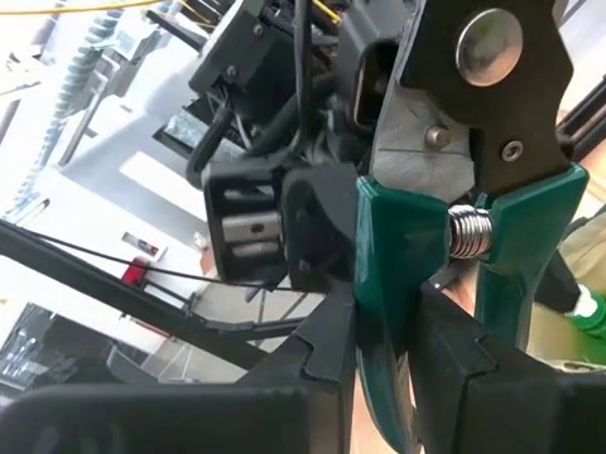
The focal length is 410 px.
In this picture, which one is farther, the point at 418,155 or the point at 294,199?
the point at 294,199

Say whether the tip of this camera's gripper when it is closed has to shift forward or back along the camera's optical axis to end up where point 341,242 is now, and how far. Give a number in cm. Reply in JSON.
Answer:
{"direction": "forward", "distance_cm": 6.3}

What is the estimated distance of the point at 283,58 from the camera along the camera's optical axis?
0.226 m

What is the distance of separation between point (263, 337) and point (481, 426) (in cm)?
64.8

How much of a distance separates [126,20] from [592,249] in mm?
5138

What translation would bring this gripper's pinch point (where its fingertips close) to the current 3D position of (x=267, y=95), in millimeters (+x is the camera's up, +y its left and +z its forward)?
(93, 40, 123)

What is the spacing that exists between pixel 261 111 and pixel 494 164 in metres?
0.171

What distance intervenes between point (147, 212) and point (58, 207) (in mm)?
944

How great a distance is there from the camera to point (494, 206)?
0.088 metres

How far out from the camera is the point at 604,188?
0.480m

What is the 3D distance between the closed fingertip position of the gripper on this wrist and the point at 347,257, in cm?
6.4

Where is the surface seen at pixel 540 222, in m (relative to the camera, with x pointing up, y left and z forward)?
(0.001, -0.055, 0.089)

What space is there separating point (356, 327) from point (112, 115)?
18.212 feet

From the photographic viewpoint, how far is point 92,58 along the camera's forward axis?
4451 mm

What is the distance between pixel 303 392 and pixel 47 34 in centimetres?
499.9

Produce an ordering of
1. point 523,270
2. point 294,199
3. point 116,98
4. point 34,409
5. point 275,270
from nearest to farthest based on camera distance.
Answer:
point 34,409, point 523,270, point 294,199, point 275,270, point 116,98

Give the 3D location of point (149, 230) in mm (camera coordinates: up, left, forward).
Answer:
(-40, 1891, 5256)

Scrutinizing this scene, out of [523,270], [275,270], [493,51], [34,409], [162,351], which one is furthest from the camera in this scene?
[162,351]

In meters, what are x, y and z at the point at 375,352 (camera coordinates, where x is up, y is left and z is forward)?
(-0.030, -0.018, 0.097)

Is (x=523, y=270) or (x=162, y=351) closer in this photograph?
(x=523, y=270)

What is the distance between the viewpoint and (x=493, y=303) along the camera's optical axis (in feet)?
0.332

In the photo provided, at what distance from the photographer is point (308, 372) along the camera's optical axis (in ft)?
0.198

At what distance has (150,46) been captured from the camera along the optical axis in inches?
189.31

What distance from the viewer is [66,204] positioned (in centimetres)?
502.6

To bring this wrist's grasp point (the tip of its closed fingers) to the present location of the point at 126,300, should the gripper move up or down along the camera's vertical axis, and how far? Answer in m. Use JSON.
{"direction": "down", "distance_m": 0.093}

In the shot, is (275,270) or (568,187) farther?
(275,270)

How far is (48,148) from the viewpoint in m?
4.615
